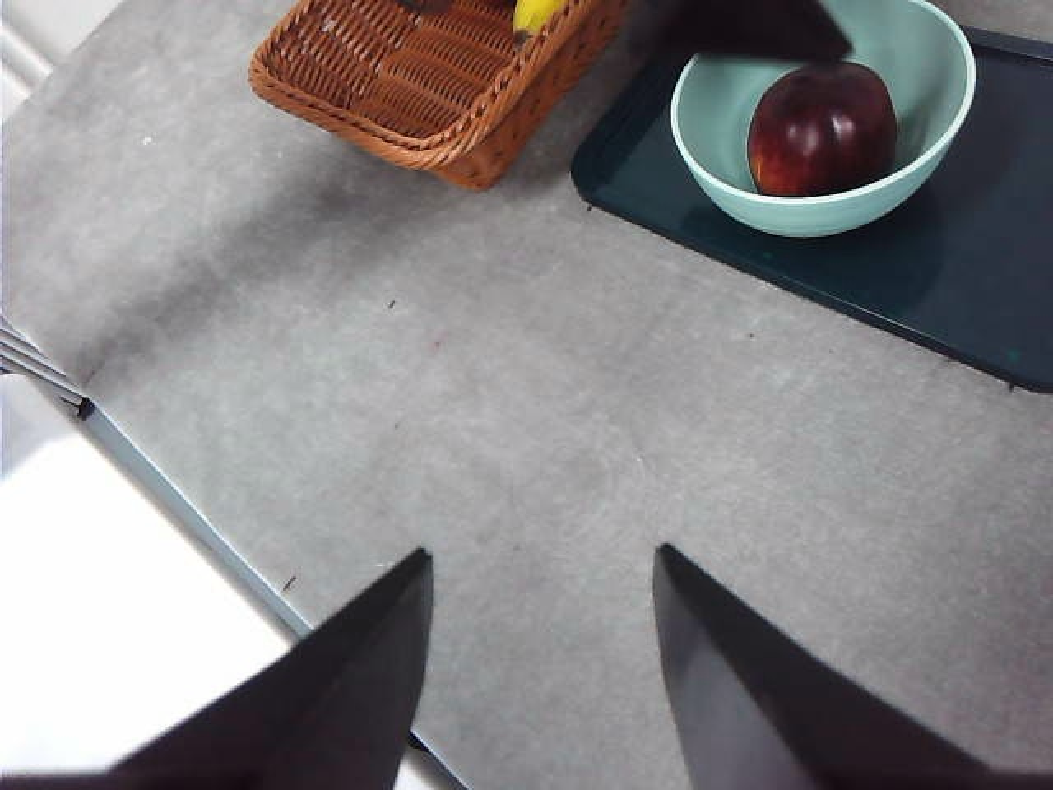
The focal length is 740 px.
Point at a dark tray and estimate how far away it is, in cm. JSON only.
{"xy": [948, 272], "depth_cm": 31.8}
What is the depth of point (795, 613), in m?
0.284
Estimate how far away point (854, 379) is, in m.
0.316
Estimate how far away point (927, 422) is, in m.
0.299
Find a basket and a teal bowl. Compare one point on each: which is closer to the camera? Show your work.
Basket: at (436, 91), depth ≈ 46.9 cm
Teal bowl: at (905, 40), depth ≈ 32.5 cm
Compare the depths: 32.5 < 46.9
Closer: teal bowl
